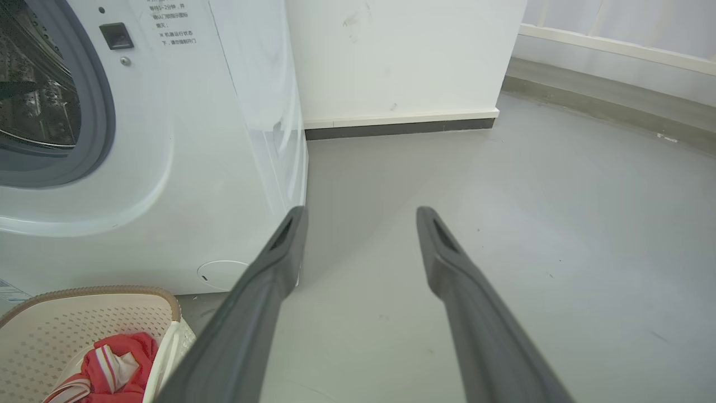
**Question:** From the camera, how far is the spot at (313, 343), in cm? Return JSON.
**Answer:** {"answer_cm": 50.4}

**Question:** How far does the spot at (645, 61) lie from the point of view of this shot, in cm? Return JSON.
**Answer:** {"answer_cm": 110.6}

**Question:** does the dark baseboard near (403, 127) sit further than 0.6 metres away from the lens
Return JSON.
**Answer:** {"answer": true}

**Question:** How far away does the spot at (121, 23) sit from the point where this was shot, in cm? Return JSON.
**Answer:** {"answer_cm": 24.1}

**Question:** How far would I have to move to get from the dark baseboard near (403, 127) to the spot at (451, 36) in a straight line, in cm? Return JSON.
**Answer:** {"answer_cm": 31.6}

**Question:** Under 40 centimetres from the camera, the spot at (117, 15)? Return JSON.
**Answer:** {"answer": true}

